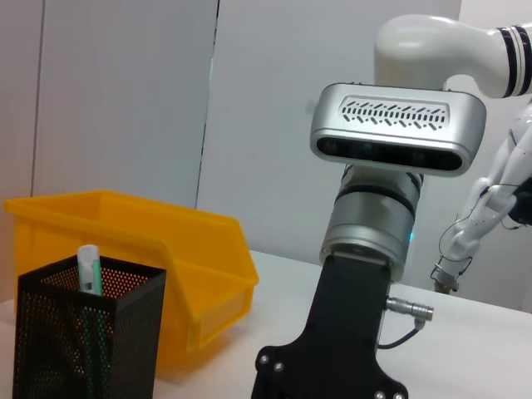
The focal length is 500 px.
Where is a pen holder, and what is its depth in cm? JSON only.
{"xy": [83, 337], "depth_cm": 31.8}
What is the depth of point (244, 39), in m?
0.877
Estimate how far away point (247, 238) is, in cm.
91.8
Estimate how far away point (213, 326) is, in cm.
45.7
